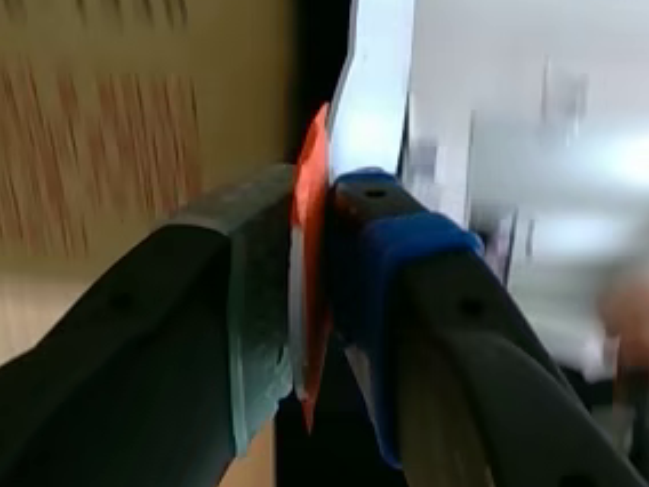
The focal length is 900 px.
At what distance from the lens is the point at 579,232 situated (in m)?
2.888

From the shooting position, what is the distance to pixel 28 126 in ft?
0.488

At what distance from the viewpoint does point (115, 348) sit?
8.0 cm

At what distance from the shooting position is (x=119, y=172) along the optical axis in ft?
0.491

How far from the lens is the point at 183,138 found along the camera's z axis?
143 mm

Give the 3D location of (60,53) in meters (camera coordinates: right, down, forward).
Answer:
(-0.040, -0.029, 0.139)

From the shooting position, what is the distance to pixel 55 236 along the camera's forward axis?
0.528ft

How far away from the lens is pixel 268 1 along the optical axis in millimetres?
127

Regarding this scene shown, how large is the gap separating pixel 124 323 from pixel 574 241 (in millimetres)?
2926

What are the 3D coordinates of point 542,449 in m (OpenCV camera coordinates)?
(0.017, 0.016, 0.070)

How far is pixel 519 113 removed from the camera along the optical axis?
7.976 ft

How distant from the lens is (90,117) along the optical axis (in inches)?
5.70

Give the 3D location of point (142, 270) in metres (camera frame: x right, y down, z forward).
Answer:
(-0.018, 0.003, 0.093)

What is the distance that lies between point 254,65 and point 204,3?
1.2 centimetres
